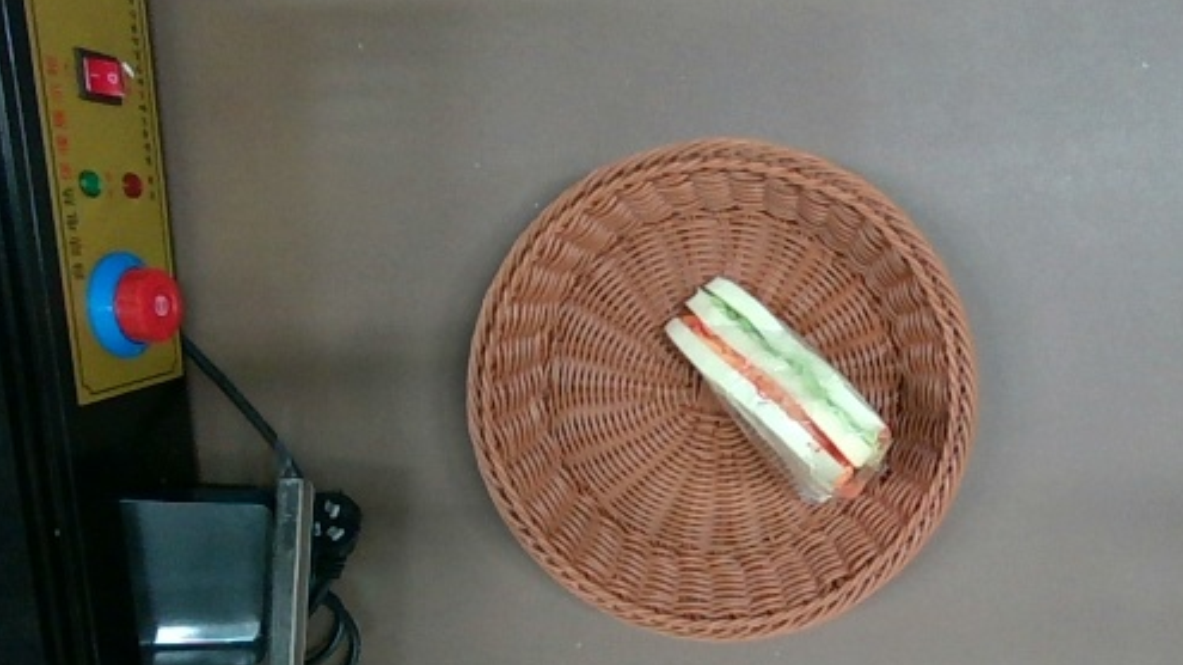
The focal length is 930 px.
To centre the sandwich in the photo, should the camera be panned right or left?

Right

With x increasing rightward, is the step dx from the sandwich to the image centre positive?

No

